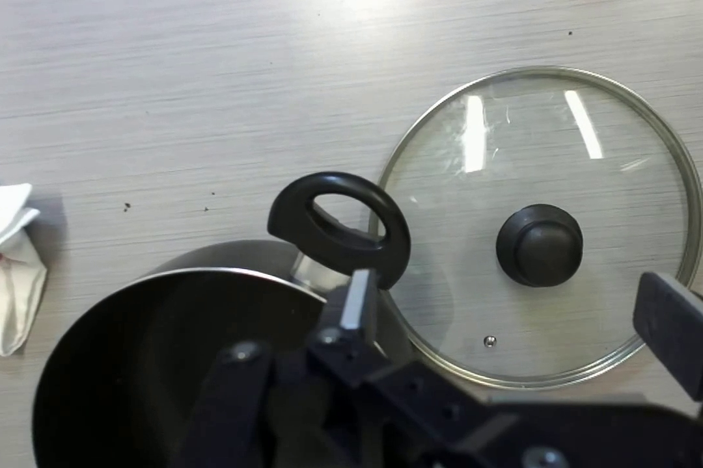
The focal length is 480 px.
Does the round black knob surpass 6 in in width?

no

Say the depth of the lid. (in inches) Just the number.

14

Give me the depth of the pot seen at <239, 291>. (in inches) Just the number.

15

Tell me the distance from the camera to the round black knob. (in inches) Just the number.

13

